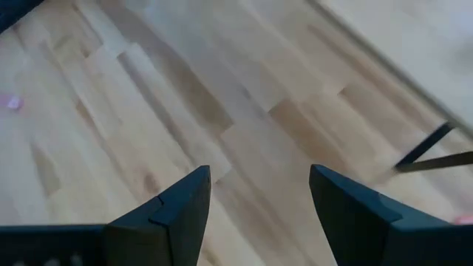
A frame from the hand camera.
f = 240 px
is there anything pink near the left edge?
Yes, there's a small pink spot near the left edge.
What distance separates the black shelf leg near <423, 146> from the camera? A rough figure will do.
Roughly 31 centimeters.
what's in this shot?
A blurry wrist-camera view of a light wood-strip surface, with two black gripper fingers at the bottom, a pale panel with a thin black bar at the right, and small pink bits at the edges.
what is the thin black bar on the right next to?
the dark edge of the pale panel
